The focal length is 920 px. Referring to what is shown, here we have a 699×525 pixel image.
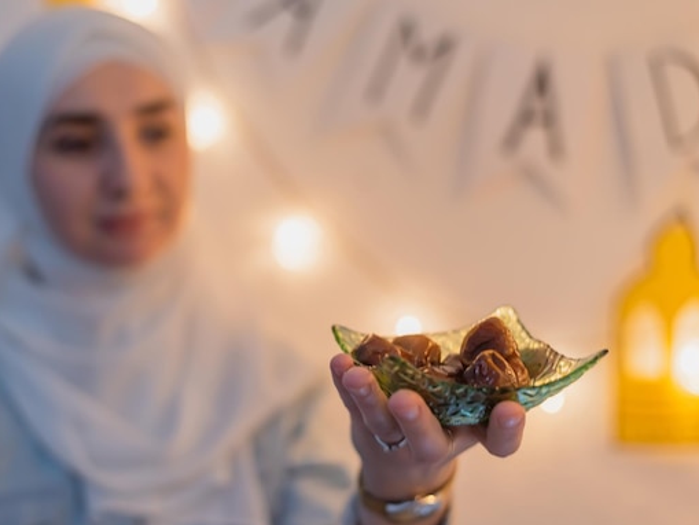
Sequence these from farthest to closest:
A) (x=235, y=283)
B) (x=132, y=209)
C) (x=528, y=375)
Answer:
(x=235, y=283)
(x=132, y=209)
(x=528, y=375)

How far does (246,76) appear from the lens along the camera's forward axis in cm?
132

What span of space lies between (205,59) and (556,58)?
0.50m

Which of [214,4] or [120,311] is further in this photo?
[214,4]

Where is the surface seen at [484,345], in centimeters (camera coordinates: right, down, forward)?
(10, 6, 66)

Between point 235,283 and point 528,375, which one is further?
point 235,283

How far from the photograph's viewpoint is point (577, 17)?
1255mm

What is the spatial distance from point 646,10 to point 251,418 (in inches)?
29.4

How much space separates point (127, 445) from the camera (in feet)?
3.44

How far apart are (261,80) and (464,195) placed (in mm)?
334

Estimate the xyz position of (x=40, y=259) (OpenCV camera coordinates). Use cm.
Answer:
(-37, 0, 108)

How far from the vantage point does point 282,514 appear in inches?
43.2

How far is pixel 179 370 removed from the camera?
1.12 meters

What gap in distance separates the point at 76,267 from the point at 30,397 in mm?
157

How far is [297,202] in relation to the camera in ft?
4.43

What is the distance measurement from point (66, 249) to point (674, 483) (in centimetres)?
87

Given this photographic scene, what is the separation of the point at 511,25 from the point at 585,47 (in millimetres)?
104

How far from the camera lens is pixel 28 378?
105 cm

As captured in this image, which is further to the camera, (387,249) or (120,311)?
(387,249)

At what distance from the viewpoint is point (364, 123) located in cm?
130

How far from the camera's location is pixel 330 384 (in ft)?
4.18

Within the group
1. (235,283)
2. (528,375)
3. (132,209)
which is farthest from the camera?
(235,283)

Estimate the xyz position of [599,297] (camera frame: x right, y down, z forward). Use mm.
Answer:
(350, 49, 1302)
